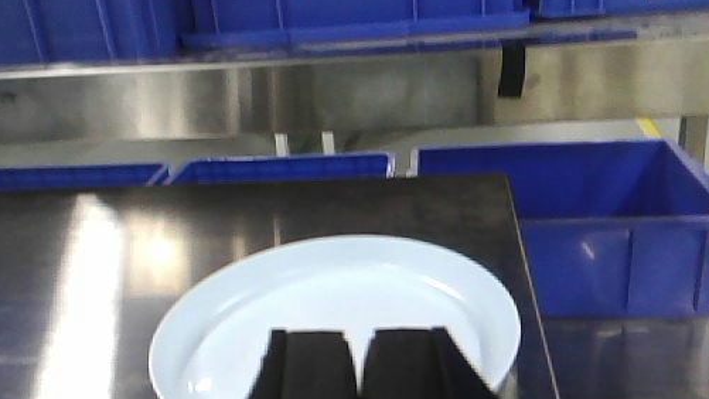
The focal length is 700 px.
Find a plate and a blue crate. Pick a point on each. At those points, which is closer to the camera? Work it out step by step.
Plate: pixel (358, 286), depth ≈ 41.9 cm
Blue crate: pixel (626, 222), depth ≈ 103.6 cm
Comparison: 41.9 < 103.6
Closer: plate
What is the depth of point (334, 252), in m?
0.438
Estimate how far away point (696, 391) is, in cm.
93.6
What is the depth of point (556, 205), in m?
1.242
